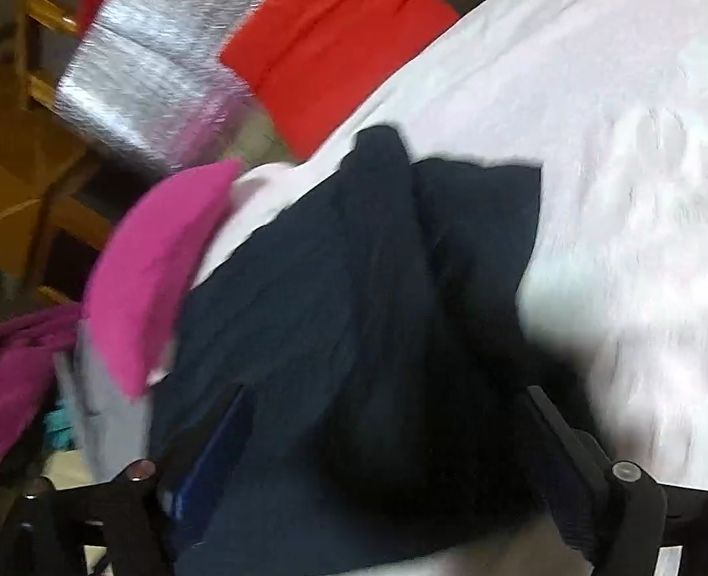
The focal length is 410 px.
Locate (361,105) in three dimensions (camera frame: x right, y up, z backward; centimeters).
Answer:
(1.0, 29.7, -61.5)

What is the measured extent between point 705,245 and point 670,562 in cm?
13.6

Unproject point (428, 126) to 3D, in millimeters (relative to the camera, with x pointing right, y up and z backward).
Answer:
(73, 160, -375)

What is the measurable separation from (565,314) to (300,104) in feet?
2.080

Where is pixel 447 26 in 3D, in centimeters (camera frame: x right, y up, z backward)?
(14.8, 43.1, -55.6)

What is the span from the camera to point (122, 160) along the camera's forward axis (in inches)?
37.10

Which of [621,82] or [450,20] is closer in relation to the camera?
[621,82]

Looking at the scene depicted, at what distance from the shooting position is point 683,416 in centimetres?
11.0

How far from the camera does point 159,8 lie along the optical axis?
674mm

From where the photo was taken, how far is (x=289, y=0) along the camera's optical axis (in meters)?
0.640

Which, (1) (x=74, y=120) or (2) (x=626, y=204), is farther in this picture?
(1) (x=74, y=120)

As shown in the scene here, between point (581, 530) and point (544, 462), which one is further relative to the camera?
point (544, 462)

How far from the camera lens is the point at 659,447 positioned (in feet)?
0.365

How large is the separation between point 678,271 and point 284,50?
2.490ft

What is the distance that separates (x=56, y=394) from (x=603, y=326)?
0.979 meters

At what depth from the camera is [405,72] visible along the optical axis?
51.1cm

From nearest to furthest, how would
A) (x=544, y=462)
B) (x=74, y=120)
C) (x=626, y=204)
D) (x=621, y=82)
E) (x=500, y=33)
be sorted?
(x=544, y=462)
(x=626, y=204)
(x=621, y=82)
(x=500, y=33)
(x=74, y=120)

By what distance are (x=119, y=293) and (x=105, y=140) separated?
1.996 feet

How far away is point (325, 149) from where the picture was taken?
0.592 meters

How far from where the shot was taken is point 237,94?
862mm

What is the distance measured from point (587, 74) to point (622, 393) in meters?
0.235

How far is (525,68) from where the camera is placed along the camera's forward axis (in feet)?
0.974

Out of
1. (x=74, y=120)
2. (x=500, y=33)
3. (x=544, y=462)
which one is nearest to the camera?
(x=544, y=462)
